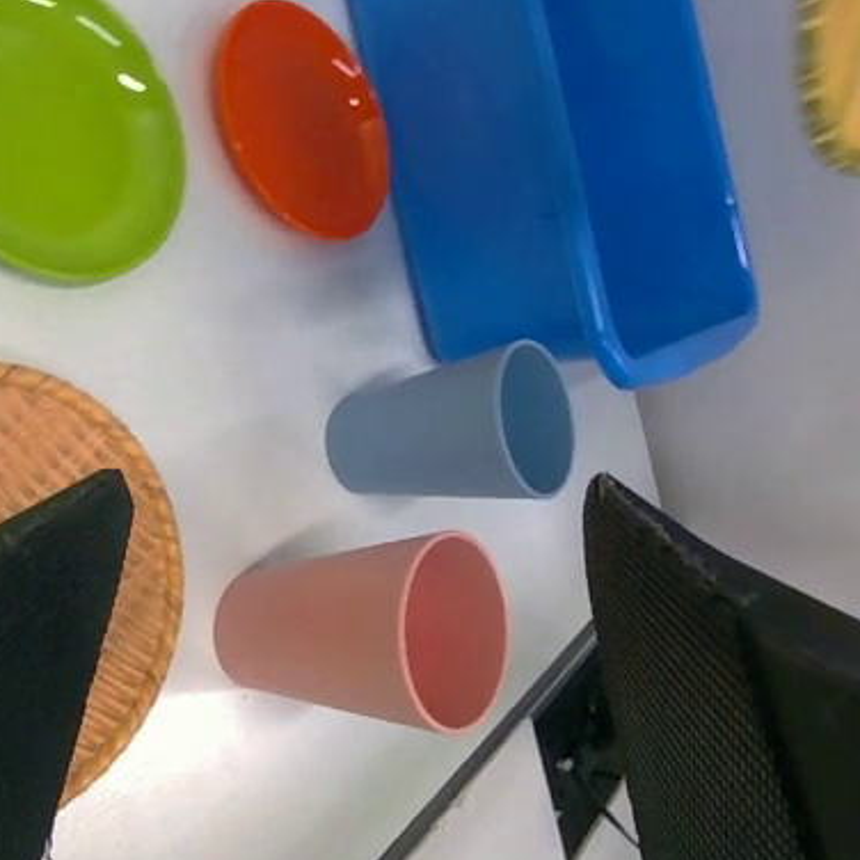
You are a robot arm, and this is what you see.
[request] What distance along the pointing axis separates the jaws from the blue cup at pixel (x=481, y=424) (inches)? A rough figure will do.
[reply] Approximately 8 in.
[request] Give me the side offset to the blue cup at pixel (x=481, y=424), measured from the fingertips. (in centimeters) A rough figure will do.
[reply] 5 cm right.
